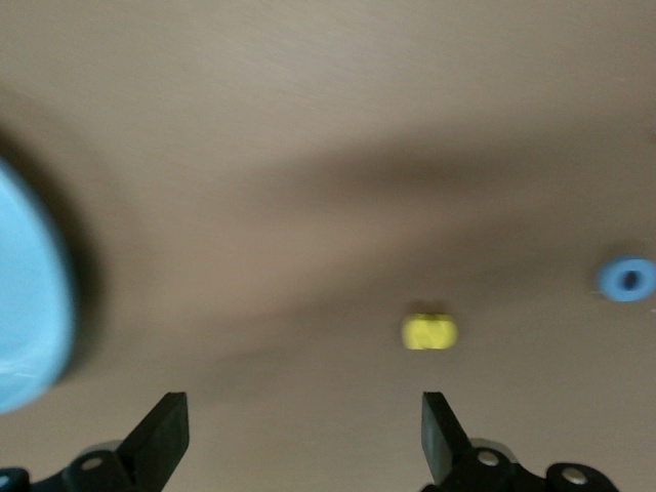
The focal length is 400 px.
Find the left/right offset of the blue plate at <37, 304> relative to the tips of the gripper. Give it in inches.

6.4in to the left

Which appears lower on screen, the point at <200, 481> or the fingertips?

the point at <200, 481>

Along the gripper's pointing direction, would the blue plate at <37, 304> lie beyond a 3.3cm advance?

yes

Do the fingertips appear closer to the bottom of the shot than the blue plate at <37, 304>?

yes

